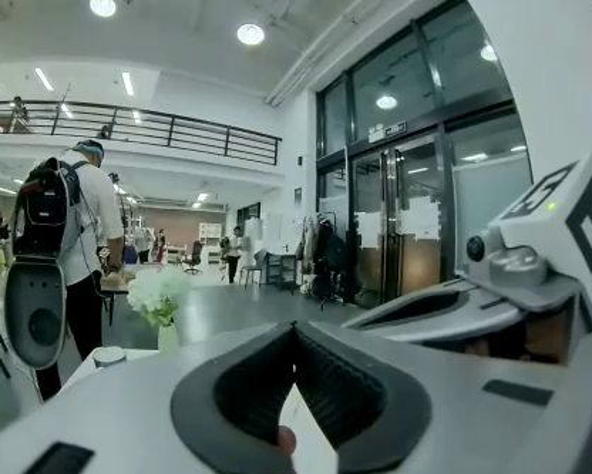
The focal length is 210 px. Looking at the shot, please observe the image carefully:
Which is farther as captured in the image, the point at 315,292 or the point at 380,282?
the point at 315,292

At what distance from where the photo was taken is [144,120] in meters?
3.311

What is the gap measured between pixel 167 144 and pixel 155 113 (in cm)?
73.0

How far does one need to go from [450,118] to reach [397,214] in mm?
1397

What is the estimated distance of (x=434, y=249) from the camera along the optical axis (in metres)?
2.368

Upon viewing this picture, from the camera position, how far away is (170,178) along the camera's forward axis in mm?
3990

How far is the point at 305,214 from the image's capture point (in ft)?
13.539

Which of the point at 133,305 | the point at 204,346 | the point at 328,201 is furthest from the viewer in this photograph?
the point at 328,201

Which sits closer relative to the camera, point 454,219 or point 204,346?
point 204,346

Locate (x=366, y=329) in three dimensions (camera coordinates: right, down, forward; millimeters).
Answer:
(39, 52, 113)

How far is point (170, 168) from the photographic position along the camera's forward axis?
143.93 inches

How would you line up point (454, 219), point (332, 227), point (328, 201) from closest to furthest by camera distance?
point (454, 219) < point (332, 227) < point (328, 201)

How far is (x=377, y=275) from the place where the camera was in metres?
3.060

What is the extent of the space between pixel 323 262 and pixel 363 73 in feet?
11.289

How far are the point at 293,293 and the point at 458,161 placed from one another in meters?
3.353

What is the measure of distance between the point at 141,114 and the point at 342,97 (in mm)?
4061

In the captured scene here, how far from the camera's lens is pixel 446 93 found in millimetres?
2007

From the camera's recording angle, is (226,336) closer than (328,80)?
Yes

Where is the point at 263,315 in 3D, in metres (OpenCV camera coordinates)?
(-0.436, 1.083, 2.866)

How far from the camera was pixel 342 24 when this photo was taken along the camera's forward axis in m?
2.557

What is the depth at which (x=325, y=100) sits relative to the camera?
4.140 meters

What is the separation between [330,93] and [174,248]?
5032mm

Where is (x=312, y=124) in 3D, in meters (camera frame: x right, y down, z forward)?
(0.354, -2.358, 4.142)
